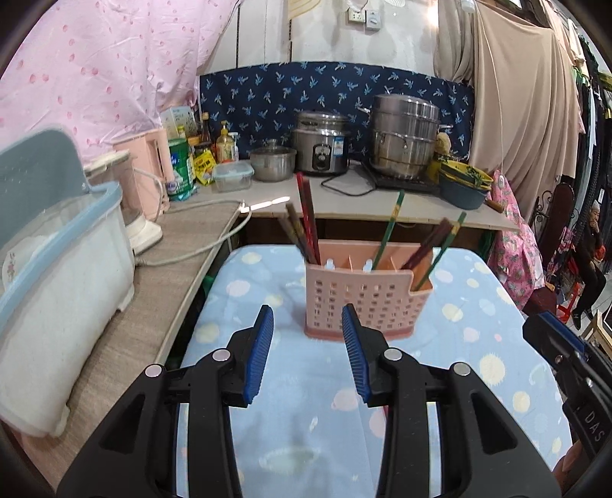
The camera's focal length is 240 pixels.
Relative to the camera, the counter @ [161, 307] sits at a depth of 0.315m.
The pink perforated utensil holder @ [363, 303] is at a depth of 0.303m.
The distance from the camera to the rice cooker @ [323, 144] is 0.833m.
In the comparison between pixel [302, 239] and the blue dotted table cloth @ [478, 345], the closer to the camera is pixel [302, 239].
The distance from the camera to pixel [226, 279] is 0.469m.
